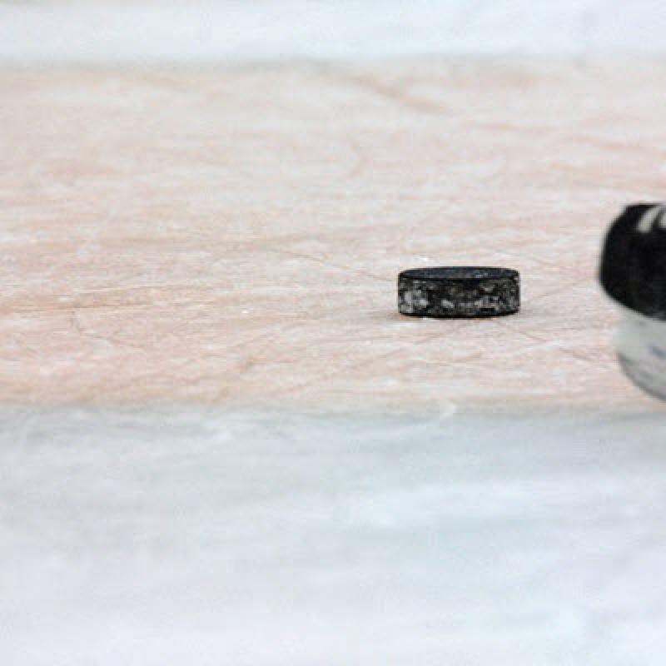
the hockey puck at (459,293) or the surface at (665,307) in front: surface at (665,307)
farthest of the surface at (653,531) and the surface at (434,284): surface at (434,284)
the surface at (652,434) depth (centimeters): 116
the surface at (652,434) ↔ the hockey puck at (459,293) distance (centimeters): 34
